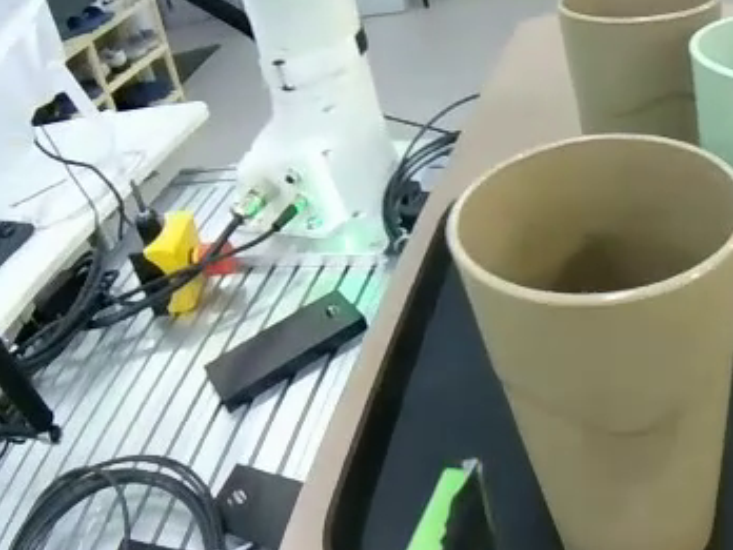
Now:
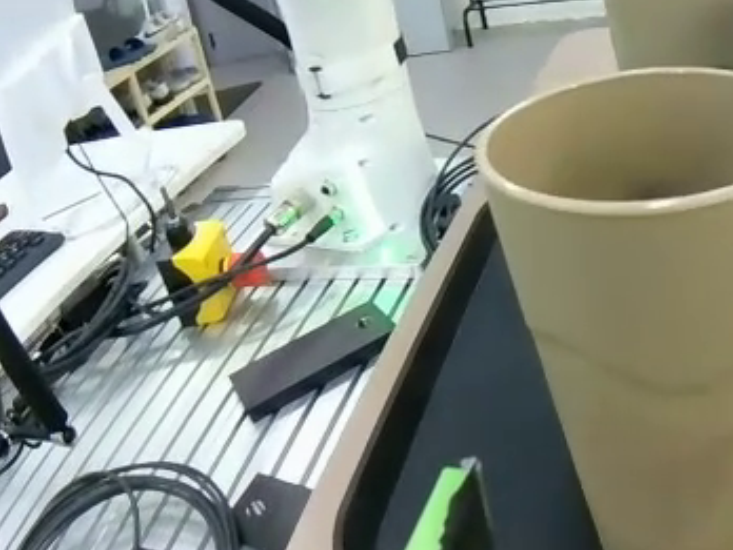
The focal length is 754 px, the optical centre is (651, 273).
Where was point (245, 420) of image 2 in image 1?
[221, 410]
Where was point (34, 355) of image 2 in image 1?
[12, 349]
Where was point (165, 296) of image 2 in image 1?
[137, 286]
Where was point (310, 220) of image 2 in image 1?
[275, 208]
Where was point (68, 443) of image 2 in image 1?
[54, 441]
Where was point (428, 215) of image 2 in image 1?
[390, 202]
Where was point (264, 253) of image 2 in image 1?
[232, 243]
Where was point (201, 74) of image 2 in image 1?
[158, 40]
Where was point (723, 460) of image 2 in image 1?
[668, 484]
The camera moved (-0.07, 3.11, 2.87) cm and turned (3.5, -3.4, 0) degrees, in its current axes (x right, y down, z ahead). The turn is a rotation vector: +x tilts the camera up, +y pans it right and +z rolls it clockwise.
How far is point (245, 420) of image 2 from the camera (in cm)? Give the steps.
In image 1: (221, 410)
Lens distortion: too large to triangulate
Depth ≈ 55.4 cm
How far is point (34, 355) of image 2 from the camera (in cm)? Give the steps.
In image 1: (12, 349)
Lens distortion: too large to triangulate
Depth ≈ 60.0 cm
